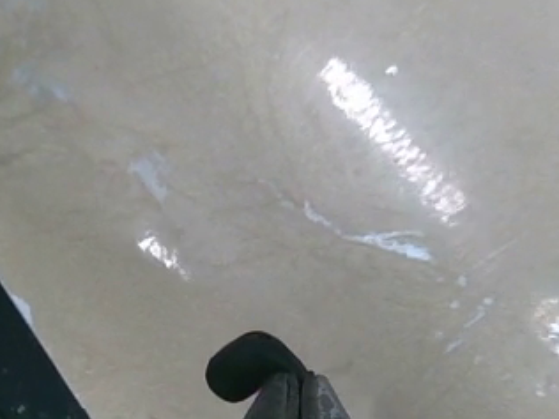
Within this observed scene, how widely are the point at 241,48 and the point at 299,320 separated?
0.100 meters

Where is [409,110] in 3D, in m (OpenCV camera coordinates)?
(0.043, -0.032, 0.235)

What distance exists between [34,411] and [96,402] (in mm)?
24

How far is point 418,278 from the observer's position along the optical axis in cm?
21.9

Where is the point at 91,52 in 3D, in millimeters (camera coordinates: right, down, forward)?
(-71, -58, 274)

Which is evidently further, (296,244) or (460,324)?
(296,244)

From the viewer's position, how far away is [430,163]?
9.00 inches

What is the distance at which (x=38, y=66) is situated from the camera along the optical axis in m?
0.279

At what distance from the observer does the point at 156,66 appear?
0.870 feet

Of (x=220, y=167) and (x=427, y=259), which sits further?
(x=220, y=167)

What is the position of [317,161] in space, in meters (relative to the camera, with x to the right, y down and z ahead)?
(0.013, -0.016, 0.239)

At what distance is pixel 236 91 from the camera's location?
0.833 ft

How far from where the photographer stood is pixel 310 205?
0.772 ft

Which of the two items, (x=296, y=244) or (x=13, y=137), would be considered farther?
(x=13, y=137)

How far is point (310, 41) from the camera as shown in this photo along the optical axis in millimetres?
252

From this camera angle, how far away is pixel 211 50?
26.1 cm

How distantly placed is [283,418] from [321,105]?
15.1 cm

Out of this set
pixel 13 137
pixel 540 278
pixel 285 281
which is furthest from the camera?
pixel 13 137

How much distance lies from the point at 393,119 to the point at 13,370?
6.31 inches

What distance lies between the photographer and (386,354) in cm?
21.5

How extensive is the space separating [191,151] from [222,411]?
0.092m

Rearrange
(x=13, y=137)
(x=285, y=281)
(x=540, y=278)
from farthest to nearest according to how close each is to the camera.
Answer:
(x=13, y=137)
(x=285, y=281)
(x=540, y=278)

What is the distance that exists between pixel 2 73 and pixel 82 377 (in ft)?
0.408
